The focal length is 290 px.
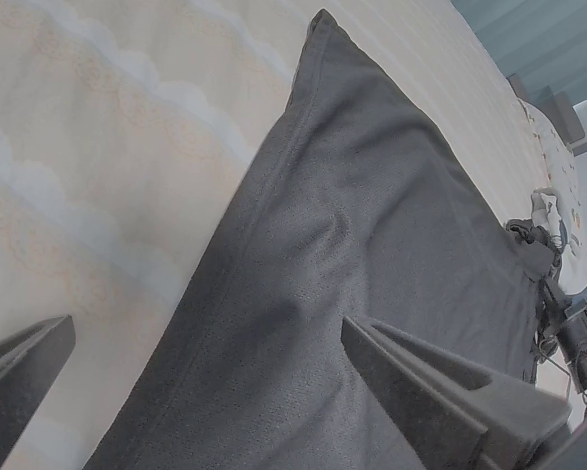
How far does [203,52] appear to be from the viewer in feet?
0.451

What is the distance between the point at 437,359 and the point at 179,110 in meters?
0.138

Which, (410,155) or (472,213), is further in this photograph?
(472,213)

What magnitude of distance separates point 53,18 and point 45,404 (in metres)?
0.173

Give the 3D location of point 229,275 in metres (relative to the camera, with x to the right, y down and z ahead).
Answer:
(-0.027, 0.018, 0.124)

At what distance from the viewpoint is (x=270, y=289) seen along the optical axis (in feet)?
0.441

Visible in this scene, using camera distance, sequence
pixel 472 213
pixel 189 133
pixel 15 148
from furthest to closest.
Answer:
pixel 472 213 > pixel 189 133 > pixel 15 148

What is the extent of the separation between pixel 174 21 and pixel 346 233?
0.158m

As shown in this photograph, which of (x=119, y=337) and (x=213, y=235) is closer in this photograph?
(x=119, y=337)

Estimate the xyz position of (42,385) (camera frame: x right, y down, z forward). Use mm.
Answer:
(-67, 48, 61)

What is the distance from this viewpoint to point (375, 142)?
0.208 metres

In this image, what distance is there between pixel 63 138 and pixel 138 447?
0.127 metres

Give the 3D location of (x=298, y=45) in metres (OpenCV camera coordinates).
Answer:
(0.011, -0.140, 0.193)

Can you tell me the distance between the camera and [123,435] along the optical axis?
8.8 cm

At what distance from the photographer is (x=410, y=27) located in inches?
15.36

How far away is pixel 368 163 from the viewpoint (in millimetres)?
196

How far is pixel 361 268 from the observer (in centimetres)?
17.3

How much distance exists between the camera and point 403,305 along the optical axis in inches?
7.92

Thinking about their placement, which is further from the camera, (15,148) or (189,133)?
(189,133)

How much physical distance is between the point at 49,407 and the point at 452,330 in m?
0.277

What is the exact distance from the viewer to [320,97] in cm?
18.1

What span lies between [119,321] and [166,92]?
106mm

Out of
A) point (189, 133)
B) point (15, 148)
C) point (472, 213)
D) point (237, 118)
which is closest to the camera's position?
point (15, 148)
